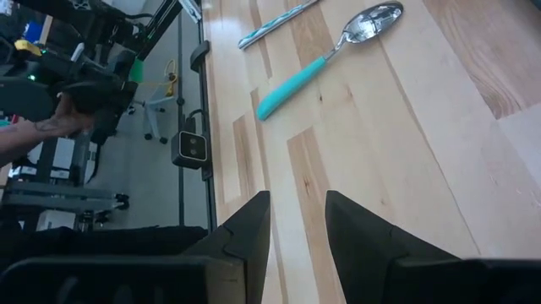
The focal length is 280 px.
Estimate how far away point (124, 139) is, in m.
3.226
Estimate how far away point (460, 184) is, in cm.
19.1
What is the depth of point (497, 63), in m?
0.192
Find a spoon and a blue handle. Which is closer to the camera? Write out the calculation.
Spoon: at (376, 18), depth ≈ 26.0 cm
Blue handle: at (296, 83), depth ≈ 30.9 cm
Compare the depths: 26.0 < 30.9
Closer to the camera: spoon
